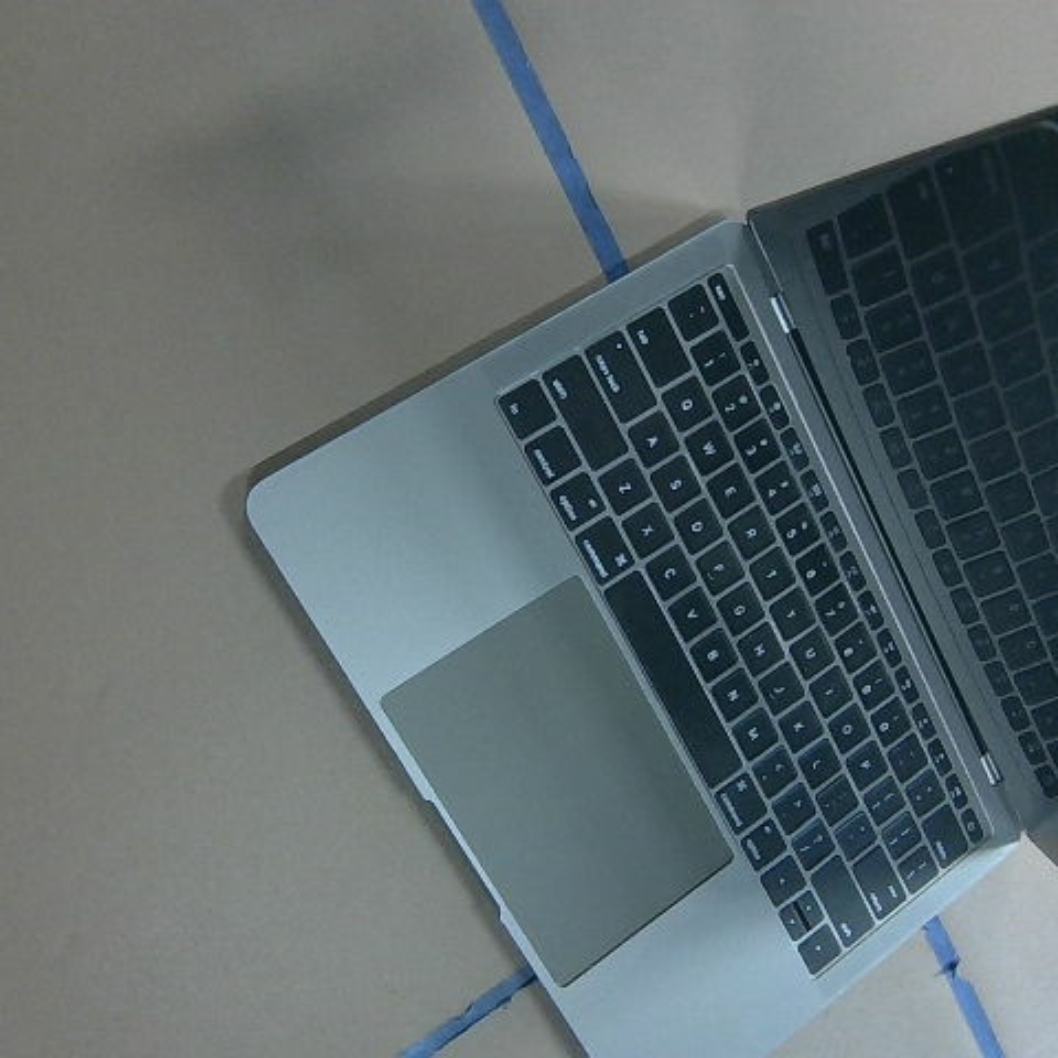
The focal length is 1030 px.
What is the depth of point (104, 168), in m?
0.320
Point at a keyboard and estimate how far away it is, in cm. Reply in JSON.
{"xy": [682, 483], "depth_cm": 39.3}
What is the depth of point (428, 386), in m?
0.358
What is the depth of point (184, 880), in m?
0.347
